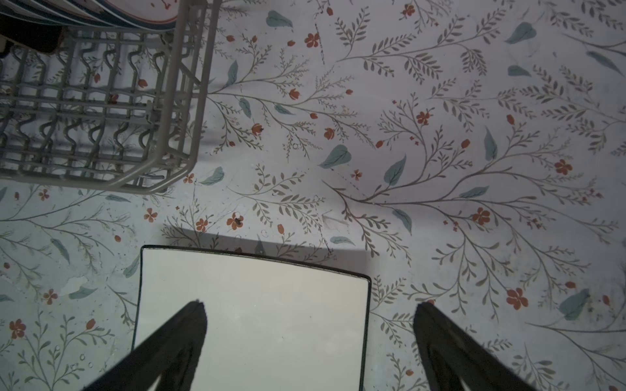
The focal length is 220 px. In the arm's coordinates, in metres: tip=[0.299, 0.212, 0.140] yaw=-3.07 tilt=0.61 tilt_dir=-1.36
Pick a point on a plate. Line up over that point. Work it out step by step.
Plate: at (146, 14)
Where the gripper would land: (319, 267)
Error right in the picture ≈ -0.157 m
Error up in the picture ≈ 0.219 m
Picture right, in the arm's axes = (cos(yaw), sin(yaw)) = (cos(-3.07), sin(-3.07)) = (-0.997, -0.072)
Picture up, in the arm's axes = (-sin(yaw), cos(yaw)) = (0.072, -0.997)
Move = error right × picture right + error up × picture up = -0.157 × (-0.997, -0.072) + 0.219 × (0.072, -0.997) = (0.172, -0.207) m
Target = tip + move = (0.299, 0.212) + (0.172, -0.207) = (0.471, 0.005) m
Length of the move = √(0.172² + (-0.207)²) = 0.269 m
Already lined up (within 0.02 m)? 0.269 ≥ 0.02, so no
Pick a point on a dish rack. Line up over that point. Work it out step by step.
Dish rack: at (101, 126)
Where the gripper would land: (319, 267)
Error right in the picture ≈ -0.234 m
Error up in the picture ≈ 0.134 m
Picture right, in the arm's axes = (cos(yaw), sin(yaw)) = (cos(-3.07), sin(-3.07)) = (-0.997, -0.072)
Picture up, in the arm's axes = (-sin(yaw), cos(yaw)) = (0.072, -0.997)
Move = error right × picture right + error up × picture up = -0.234 × (-0.997, -0.072) + 0.134 × (0.072, -0.997) = (0.243, -0.117) m
Target = tip + move = (0.299, 0.212) + (0.243, -0.117) = (0.542, 0.095) m
Length of the move = √(0.243² + (-0.117)²) = 0.270 m
Already lined up (within 0.02 m)? 0.270 ≥ 0.02, so no
